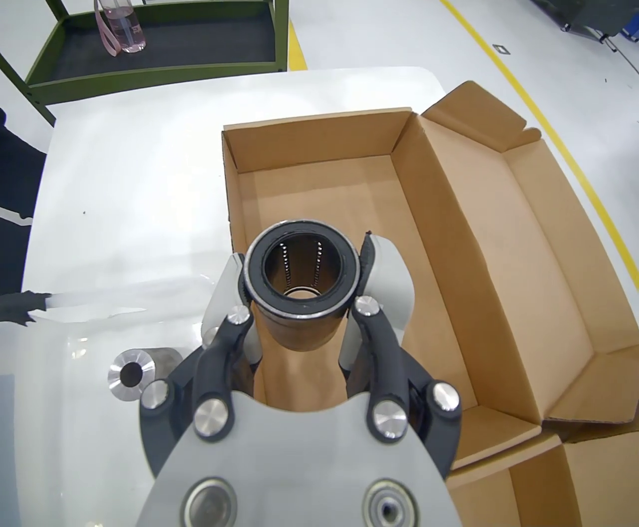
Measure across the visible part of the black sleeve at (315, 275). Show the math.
Physical size ≈ 5.0 cm
Opposite edges: (257, 306), (358, 253)
Apparent size = √((358 − 257)² + (306 − 253)²) = 114 px
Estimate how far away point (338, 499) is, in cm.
4.4
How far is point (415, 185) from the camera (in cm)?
27.6
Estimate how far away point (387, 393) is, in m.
0.06
